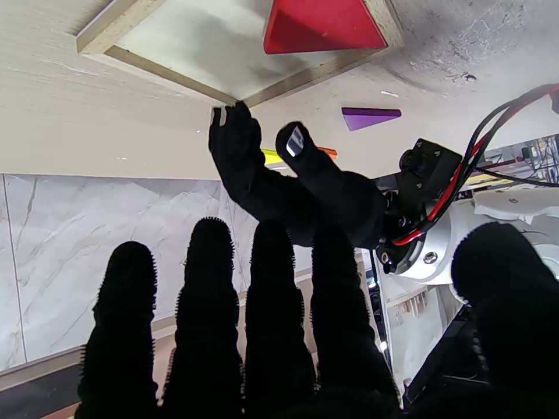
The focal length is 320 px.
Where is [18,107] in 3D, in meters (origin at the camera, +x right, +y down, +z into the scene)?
(-0.216, -0.085, 0.261)

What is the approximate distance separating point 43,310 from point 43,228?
12.5 cm

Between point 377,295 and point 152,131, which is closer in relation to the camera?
point 152,131

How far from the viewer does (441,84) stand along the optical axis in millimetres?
354

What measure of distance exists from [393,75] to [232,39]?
0.173 metres

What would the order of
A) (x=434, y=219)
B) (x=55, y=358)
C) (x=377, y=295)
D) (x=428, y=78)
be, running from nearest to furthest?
(x=434, y=219), (x=428, y=78), (x=55, y=358), (x=377, y=295)

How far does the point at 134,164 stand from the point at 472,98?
0.476 meters

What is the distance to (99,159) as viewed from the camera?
423mm

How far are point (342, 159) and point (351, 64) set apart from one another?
0.412 metres

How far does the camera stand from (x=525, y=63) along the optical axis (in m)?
0.333

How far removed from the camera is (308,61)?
0.862 ft

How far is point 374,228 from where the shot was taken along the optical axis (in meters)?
0.252

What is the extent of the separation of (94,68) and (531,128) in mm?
768

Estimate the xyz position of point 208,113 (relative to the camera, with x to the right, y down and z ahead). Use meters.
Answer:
(-0.075, -0.102, 0.339)

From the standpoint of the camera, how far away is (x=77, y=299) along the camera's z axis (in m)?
0.507

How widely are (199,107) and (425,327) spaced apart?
6.902 ft

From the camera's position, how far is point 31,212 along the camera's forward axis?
1.571 ft

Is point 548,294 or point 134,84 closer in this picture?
point 548,294

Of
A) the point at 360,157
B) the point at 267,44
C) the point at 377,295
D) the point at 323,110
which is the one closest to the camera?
the point at 267,44

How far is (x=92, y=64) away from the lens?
224 millimetres

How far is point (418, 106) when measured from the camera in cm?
41.8

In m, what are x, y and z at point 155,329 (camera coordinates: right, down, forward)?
(-0.230, 0.224, 0.586)

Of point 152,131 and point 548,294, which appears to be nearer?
point 548,294
